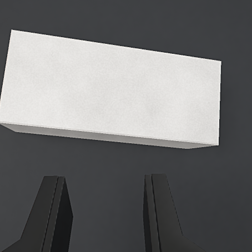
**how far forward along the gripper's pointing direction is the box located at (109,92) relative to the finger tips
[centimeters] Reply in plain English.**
Counting only the direction the gripper points, the box located at (109,92) is ahead of the jaw tips by 6.9 centimeters.

